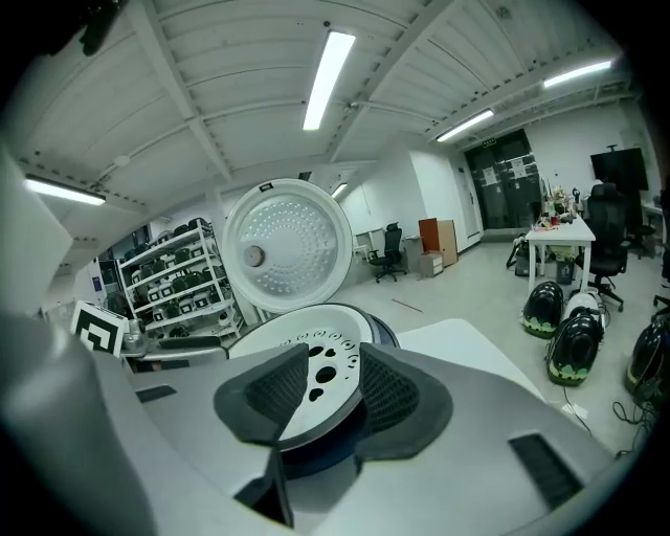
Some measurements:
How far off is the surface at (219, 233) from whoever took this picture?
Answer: Approx. 2.50 m
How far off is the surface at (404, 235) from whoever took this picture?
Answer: Approx. 3.32 m
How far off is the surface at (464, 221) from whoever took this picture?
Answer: Approx. 3.08 m
